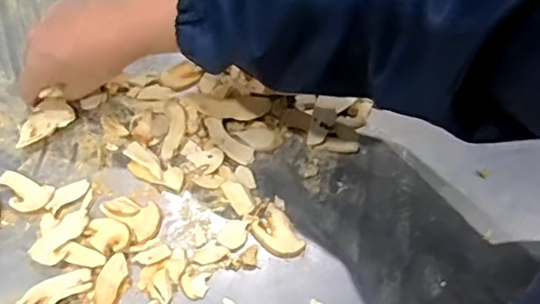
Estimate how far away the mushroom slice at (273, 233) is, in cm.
44.2
